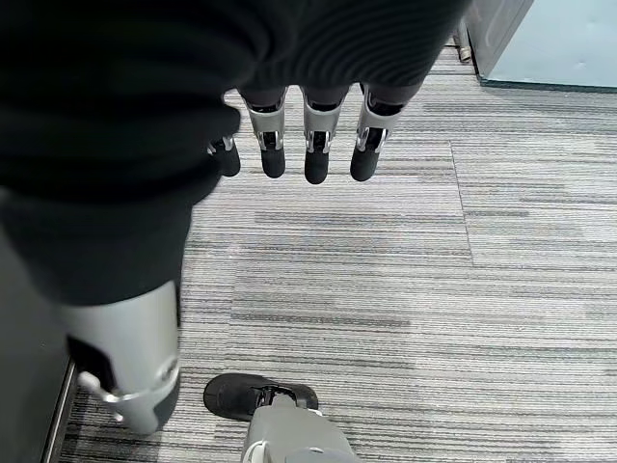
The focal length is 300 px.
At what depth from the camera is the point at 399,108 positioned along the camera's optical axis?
114 mm

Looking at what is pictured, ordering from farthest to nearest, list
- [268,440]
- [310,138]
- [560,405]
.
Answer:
1. [560,405]
2. [268,440]
3. [310,138]

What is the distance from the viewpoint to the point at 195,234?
2.026 ft

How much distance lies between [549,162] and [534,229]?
0.175 metres

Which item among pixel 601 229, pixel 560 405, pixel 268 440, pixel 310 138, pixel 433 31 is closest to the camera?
pixel 433 31

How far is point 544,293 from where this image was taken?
0.543 m

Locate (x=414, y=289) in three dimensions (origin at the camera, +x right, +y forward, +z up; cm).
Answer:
(22.1, 55.6, -7.9)

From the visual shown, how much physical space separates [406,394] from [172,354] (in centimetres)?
50.6

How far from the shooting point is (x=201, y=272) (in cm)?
58.6

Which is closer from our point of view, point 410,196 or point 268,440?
point 268,440

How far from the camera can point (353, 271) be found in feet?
1.886

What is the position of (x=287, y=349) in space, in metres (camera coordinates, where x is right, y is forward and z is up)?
(-0.010, 0.526, -0.179)

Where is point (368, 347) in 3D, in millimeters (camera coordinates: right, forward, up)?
(129, 522, -174)

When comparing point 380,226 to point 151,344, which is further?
point 380,226

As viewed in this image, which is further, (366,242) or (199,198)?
(366,242)

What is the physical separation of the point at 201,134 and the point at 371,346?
521 mm

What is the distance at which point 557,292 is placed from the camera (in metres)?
0.543

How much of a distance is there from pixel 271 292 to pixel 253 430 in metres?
0.295

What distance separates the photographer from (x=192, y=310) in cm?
55.9

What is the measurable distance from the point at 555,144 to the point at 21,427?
979 mm

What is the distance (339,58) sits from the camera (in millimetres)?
68

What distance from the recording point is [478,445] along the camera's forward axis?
18.20 inches

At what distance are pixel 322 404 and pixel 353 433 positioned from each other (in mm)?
61
